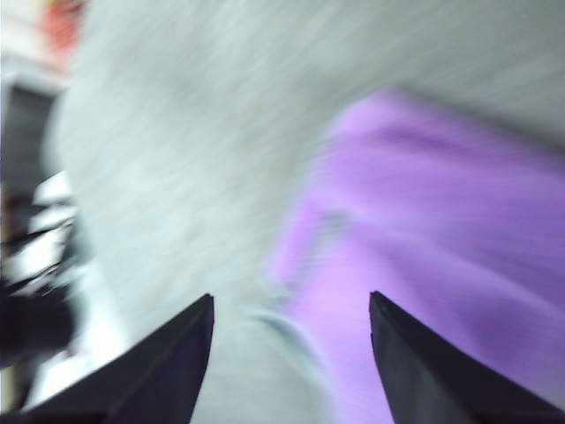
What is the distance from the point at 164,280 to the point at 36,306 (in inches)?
8.62

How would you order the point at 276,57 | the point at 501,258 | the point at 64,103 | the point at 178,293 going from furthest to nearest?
the point at 64,103
the point at 178,293
the point at 276,57
the point at 501,258

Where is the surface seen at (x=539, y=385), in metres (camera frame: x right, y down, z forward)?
(0.078, 0.055, 0.126)

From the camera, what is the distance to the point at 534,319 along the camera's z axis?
124mm

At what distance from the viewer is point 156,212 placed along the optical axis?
0.356 meters

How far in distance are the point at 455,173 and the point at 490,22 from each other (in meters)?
0.065

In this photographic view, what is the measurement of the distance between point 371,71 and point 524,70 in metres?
0.071

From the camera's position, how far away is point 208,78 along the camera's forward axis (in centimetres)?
31.7

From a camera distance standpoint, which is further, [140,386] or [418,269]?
[418,269]

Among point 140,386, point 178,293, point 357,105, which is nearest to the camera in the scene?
point 140,386

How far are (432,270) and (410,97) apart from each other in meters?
0.080

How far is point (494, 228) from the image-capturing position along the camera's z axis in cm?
13.2

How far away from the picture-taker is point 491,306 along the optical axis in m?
0.131

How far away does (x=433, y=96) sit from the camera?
0.563 feet

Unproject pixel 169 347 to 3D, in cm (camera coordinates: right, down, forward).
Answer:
(-2.7, 3.1, 9.0)

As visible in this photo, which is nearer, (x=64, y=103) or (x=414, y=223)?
(x=414, y=223)

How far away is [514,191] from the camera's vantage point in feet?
0.433

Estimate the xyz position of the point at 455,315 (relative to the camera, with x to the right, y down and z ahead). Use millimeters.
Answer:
(57, 37, 140)

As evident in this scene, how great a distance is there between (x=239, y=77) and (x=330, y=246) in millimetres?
159

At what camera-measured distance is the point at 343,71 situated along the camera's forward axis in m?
0.212

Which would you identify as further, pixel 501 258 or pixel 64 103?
pixel 64 103

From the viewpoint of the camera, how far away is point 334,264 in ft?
0.601

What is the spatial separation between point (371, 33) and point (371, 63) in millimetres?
16
